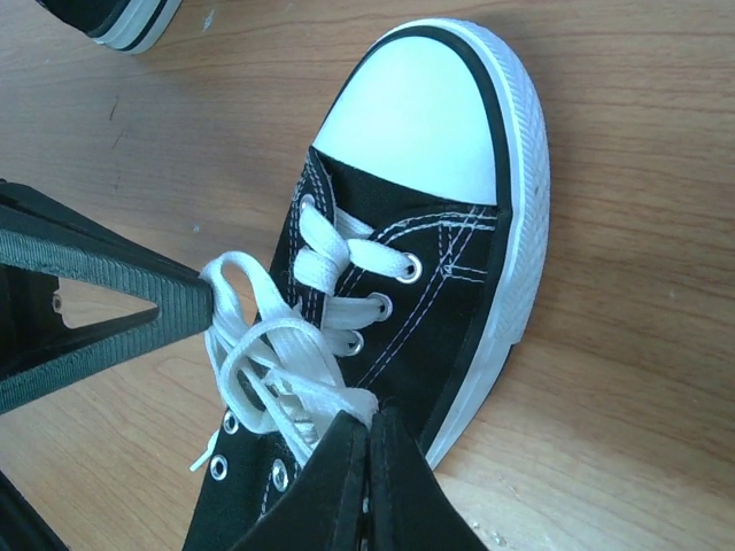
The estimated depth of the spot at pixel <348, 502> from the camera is 6 centimetres.
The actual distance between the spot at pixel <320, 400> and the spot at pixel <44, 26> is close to 45 centimetres.
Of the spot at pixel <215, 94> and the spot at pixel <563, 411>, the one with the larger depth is the spot at pixel <215, 94>.
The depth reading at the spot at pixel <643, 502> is 12 centimetres.
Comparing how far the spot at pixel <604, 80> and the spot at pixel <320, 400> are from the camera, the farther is the spot at pixel <604, 80>.
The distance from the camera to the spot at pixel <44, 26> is 38 centimetres.
